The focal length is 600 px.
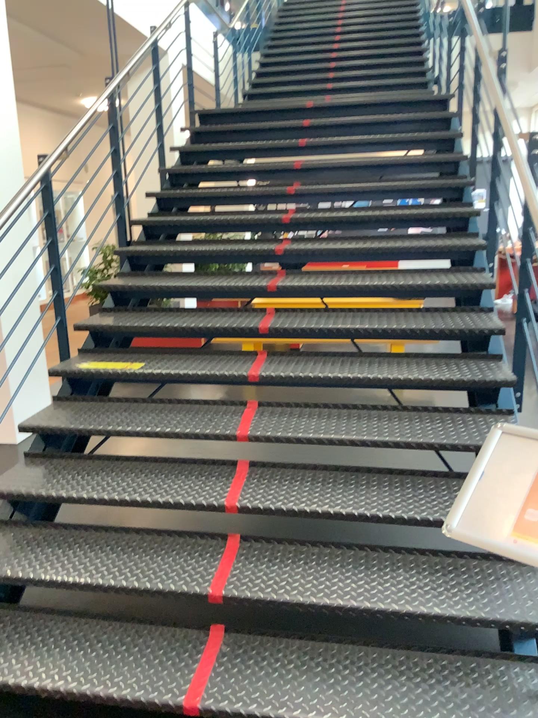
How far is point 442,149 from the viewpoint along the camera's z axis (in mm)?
4098

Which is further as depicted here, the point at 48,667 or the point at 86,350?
the point at 86,350

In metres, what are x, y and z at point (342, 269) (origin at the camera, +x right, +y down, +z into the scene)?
(0.40, -0.44, 3.19)

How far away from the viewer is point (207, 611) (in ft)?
7.21

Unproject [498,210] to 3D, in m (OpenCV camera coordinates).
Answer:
(1.29, -0.79, 3.34)

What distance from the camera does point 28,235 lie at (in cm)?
404

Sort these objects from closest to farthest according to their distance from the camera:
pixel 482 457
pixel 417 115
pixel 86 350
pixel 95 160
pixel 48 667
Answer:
1. pixel 482 457
2. pixel 48 667
3. pixel 86 350
4. pixel 95 160
5. pixel 417 115

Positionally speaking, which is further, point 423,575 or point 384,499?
point 384,499

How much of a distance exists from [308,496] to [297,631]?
1.74ft

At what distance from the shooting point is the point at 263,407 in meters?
2.64

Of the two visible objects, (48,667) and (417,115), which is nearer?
(48,667)

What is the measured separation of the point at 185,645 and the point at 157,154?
3.38 metres

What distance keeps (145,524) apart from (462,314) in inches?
68.6

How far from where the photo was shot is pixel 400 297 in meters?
2.97

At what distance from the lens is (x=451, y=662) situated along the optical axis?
6.24 feet

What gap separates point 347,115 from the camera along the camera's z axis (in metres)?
4.48

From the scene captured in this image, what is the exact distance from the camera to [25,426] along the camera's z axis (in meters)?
2.61

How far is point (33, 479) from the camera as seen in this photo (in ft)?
8.00

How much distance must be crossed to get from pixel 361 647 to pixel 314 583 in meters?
0.25

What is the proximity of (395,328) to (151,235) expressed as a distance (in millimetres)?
1746

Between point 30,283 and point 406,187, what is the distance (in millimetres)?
2651

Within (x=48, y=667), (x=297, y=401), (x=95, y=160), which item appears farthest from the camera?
(x=95, y=160)

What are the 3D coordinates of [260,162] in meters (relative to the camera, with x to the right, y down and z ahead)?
(-0.05, -1.38, 4.35)
